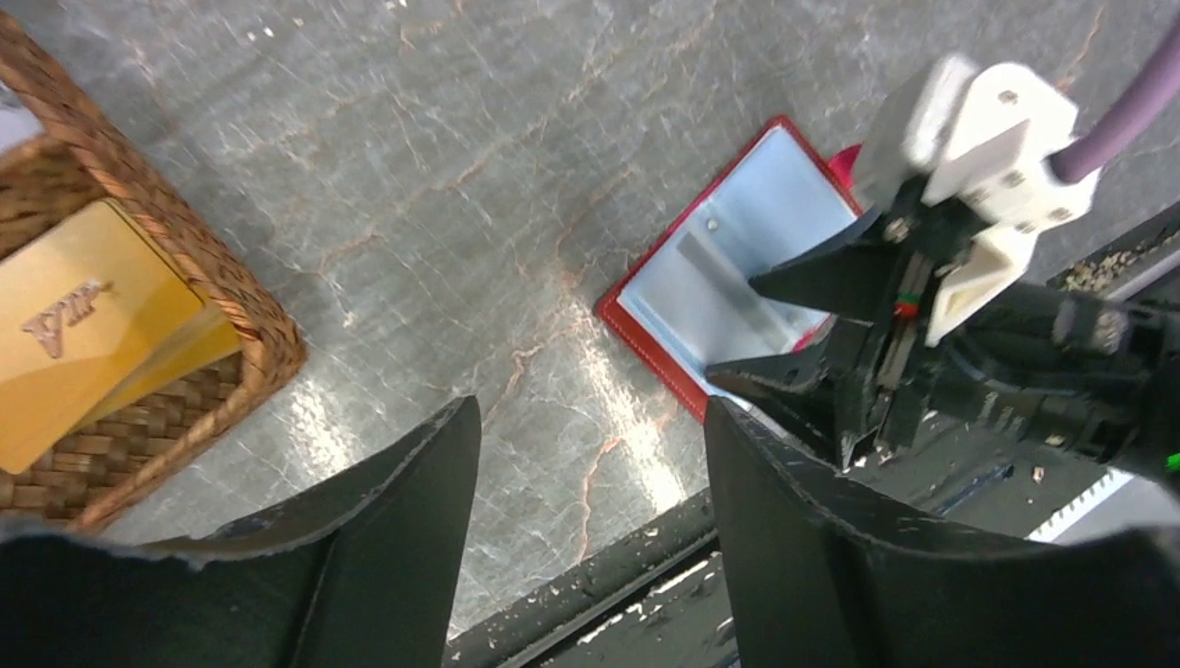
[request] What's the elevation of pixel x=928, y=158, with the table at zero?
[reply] Its height is 17.3 centimeters.
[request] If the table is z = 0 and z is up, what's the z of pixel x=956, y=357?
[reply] Its height is 13.8 centimeters.
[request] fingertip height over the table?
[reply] I'd estimate 15.5 centimeters.
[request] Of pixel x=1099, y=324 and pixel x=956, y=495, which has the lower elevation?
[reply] It's pixel x=956, y=495.
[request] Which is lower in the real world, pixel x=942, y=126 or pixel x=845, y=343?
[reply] Pixel x=845, y=343 is lower.
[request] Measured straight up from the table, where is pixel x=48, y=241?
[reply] Its height is 2.7 centimeters.
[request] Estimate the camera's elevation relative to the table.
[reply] The camera is at 29.8 centimeters.
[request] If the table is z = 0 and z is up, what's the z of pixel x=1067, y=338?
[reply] Its height is 15.9 centimeters.
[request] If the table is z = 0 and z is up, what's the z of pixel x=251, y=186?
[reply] It's 0.0 centimeters up.
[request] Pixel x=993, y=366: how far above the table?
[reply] Its height is 14.4 centimeters.
